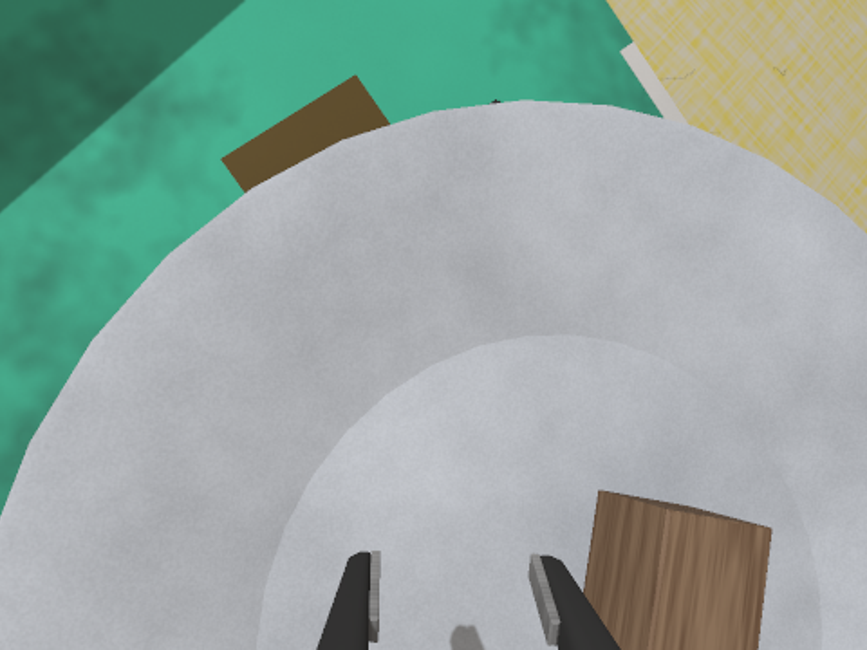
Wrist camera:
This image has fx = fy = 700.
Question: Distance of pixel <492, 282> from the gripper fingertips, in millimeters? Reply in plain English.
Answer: The gap between the jaw tips and pixel <492, 282> is about 77 millimeters.

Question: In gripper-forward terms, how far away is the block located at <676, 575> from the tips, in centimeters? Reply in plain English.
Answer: Projected onto the approach axis, the distance from the fingertips to the block located at <676, 575> comes to 2.5 centimeters.

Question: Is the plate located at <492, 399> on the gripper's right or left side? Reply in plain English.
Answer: To grasp the plate located at <492, 399>, the jaws have to slide right.

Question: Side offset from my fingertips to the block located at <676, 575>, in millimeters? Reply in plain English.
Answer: The horizontal offset in the image from the tool tip to the block located at <676, 575> is 51 millimeters right.

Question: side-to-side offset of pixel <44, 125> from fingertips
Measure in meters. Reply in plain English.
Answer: The TCP must translate sideways to align with pixel <44, 125>, by 0.091 meters left.

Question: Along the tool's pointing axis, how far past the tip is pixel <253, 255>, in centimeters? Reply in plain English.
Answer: To be level with pixel <253, 255>, the gripper must still advance 5.1 centimeters.

